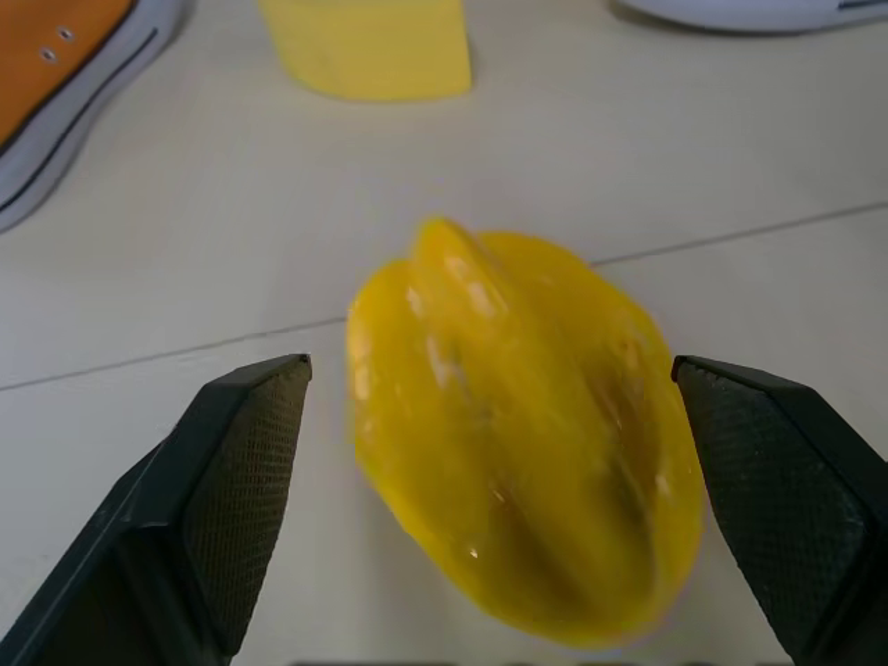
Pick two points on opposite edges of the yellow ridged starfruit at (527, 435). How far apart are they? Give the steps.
Real size ≈ 6.8 cm
Opposite edges: (418, 542), (650, 316)
Apparent size = √((650 - 418)² + (542 - 316)²) = 324 px
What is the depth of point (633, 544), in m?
0.09
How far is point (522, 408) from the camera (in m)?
0.10
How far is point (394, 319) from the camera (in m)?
0.12
